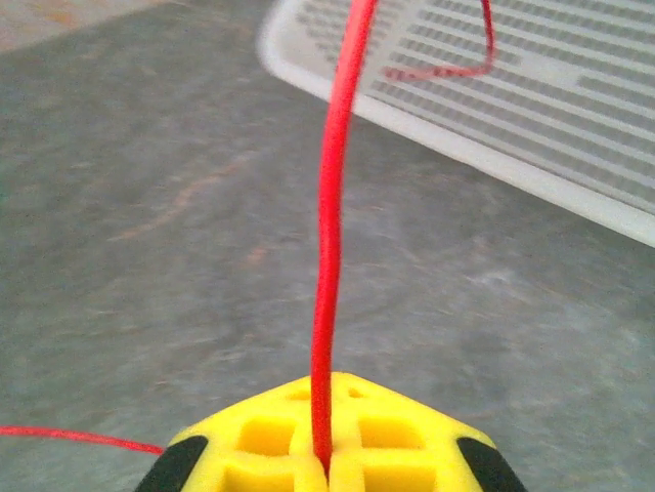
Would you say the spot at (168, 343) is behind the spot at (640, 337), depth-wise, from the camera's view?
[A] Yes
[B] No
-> A
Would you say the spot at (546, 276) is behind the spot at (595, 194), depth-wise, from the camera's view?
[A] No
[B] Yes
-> B
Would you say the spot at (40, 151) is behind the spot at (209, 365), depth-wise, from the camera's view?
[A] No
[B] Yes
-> B
